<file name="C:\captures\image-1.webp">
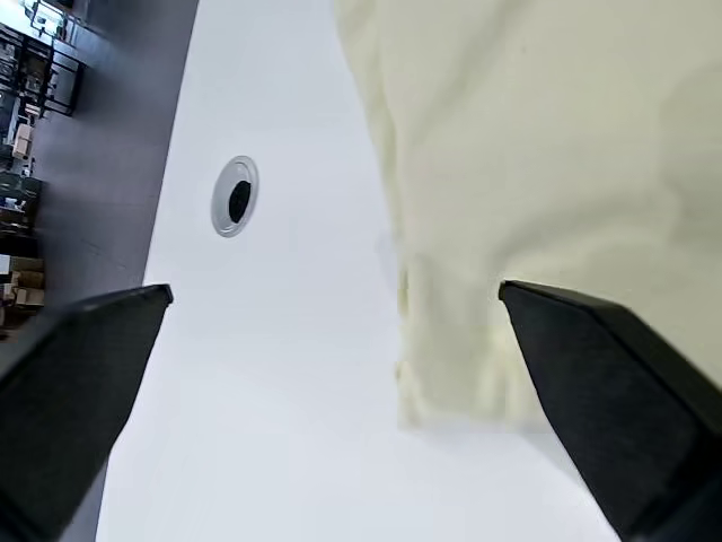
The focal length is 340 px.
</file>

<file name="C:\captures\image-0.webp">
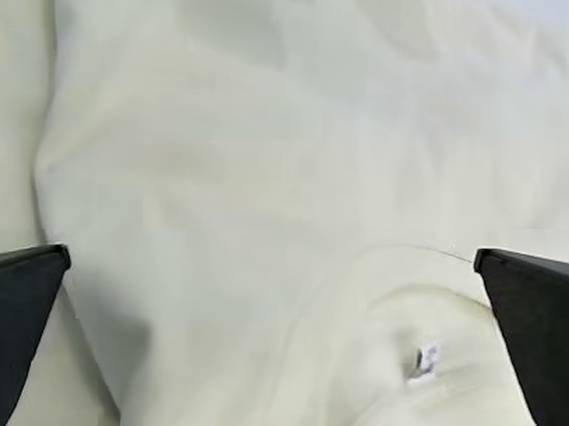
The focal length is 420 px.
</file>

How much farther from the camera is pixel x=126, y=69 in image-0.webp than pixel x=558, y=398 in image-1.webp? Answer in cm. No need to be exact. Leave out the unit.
6
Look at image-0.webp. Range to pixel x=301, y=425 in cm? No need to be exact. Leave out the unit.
13
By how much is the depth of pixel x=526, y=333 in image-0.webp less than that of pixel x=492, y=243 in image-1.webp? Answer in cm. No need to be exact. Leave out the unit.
5
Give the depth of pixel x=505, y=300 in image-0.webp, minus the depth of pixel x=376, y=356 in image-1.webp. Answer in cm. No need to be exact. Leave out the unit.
-8
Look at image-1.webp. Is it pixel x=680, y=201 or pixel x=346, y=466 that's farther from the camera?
pixel x=346, y=466
